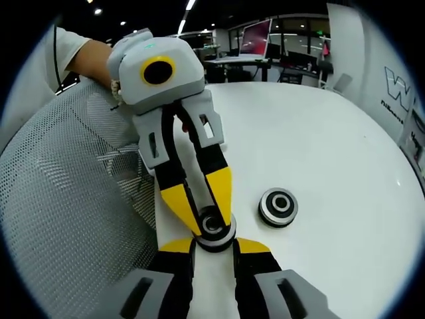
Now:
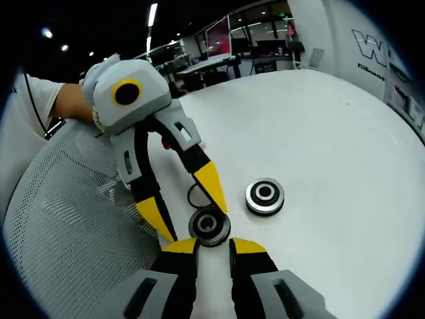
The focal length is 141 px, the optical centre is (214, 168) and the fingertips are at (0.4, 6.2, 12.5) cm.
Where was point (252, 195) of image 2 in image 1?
[268, 202]
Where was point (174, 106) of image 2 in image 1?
[204, 96]
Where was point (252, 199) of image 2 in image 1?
[266, 207]
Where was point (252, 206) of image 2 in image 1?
[265, 214]
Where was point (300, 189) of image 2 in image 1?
[311, 207]
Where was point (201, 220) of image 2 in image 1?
[207, 220]
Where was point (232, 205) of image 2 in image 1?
[243, 208]
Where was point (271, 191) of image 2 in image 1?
[287, 203]
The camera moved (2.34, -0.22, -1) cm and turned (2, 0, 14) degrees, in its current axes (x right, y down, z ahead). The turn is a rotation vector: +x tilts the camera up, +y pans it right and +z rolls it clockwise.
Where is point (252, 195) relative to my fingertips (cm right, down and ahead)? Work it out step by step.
Match in image 1: (268, 202)
Lens distortion: too large to triangulate
Estimated depth ≈ 14.2 cm
Right of the camera ≈ 4.0 cm
Down from the camera ≈ 2.8 cm
From the fingertips = (right, down, depth) − fingertips = (4.0, 2.8, 14.2) − (0.4, 6.2, 12.5) = (3.6, -3.4, 1.7) cm
Between the fingers? no
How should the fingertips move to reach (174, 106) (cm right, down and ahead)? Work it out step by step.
Match in image 1: (204, 96)
Lens distortion: too large to triangulate
Estimated depth ≈ 13.7 cm
Right of the camera ≈ -4.3 cm
Down from the camera ≈ -6.6 cm
From the fingertips = (right, down, depth) − fingertips = (-4.3, -6.6, 13.7) − (0.4, 6.2, 12.5) = (-4.7, -12.8, 1.2) cm
Between the fingers? no
